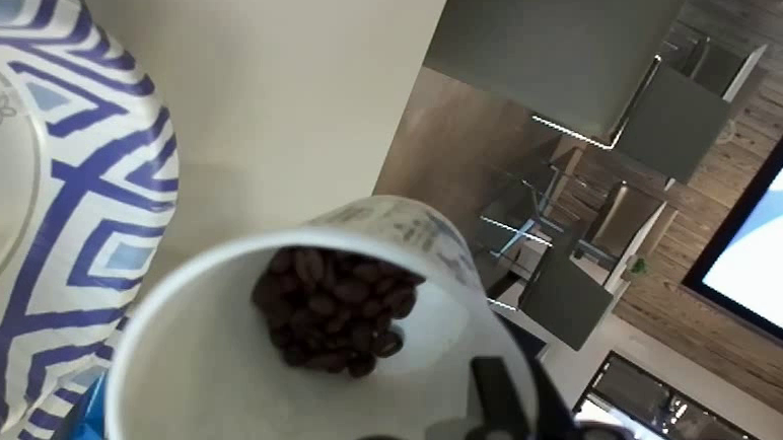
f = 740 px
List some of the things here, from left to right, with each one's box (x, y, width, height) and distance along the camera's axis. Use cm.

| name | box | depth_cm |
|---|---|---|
| coffee bean | [349, 321, 24, 32] | 22.3 |
| coffee bean | [371, 329, 33, 29] | 23.1 |
| gray chair | [518, 233, 96, 118] | 339.0 |

